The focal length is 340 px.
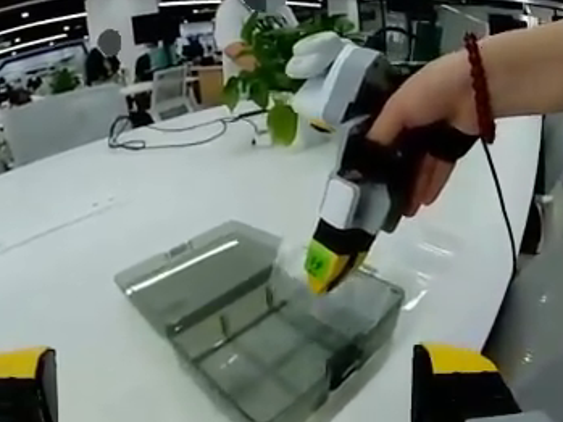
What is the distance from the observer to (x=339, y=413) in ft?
0.71

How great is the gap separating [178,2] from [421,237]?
606.9 cm

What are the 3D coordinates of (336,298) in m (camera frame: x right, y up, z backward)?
(0.056, -0.087, -0.327)

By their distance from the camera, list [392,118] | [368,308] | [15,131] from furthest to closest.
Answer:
[15,131] → [368,308] → [392,118]

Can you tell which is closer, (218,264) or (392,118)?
(392,118)

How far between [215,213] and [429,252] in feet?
1.01

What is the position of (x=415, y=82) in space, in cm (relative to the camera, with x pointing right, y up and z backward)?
(8.9, 8.1, -19.8)

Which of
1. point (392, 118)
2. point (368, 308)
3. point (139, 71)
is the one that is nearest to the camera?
point (392, 118)

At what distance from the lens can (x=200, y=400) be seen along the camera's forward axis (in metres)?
0.23

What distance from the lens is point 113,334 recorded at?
0.29 metres

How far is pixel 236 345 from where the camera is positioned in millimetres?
279

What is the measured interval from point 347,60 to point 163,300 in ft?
0.84

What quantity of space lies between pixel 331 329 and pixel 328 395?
3.06 inches

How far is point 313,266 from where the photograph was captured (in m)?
0.25

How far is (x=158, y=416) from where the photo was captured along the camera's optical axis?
0.21 meters

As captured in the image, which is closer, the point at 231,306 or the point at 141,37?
the point at 231,306

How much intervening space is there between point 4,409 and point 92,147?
1090mm

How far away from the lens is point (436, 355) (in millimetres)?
98

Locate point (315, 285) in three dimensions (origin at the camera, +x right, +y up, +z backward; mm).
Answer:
(27, -57, -255)

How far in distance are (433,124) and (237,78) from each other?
0.59m

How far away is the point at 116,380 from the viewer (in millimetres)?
236

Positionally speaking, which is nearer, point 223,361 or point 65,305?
point 223,361

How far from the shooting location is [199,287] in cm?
31.0
